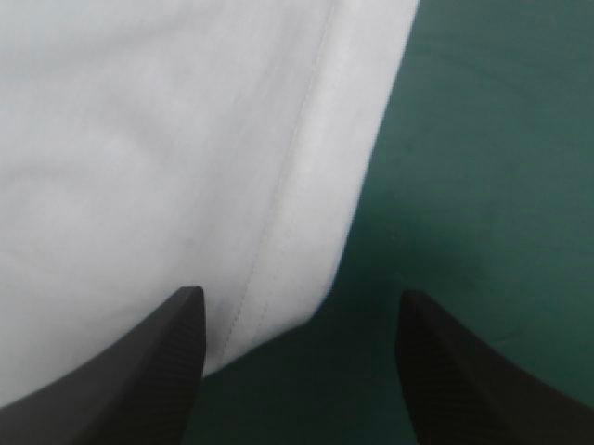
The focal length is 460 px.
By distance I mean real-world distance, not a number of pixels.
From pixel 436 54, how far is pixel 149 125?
8.3 cm

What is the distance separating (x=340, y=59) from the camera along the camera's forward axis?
12.5 centimetres

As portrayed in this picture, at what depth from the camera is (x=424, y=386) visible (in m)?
0.100

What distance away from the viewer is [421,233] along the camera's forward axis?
0.137m

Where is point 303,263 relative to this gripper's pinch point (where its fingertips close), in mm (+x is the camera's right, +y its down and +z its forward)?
(1, -13, 15)

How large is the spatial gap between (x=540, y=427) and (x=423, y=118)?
8.9cm

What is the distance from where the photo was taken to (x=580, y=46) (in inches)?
5.11

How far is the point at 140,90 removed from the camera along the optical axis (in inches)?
4.98

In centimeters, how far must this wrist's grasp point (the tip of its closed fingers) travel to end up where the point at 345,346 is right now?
2.9

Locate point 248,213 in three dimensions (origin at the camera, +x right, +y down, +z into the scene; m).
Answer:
(-0.014, 0.004, 0.134)

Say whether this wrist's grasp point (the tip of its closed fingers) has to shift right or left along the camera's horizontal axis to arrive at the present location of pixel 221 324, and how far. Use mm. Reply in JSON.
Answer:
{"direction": "left", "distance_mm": 24}

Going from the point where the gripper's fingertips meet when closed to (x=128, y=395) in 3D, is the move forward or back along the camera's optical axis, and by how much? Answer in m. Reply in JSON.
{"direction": "back", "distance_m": 0.050}

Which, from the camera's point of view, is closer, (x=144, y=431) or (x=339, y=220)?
(x=144, y=431)

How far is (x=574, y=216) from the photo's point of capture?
135 mm

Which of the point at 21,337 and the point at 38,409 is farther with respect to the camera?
the point at 21,337

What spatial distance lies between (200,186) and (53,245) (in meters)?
0.044

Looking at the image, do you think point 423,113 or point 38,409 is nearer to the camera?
point 38,409

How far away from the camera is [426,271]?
13.9 centimetres

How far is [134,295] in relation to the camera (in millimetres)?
135

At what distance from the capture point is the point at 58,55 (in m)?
0.125

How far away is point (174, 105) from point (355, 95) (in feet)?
0.166

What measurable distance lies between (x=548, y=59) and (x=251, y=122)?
3.37 inches

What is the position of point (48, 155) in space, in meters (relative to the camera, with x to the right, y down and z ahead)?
(-0.069, -0.013, 0.129)

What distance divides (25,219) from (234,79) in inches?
2.75

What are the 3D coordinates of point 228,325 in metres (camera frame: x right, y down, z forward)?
(-0.021, 0.038, 0.141)
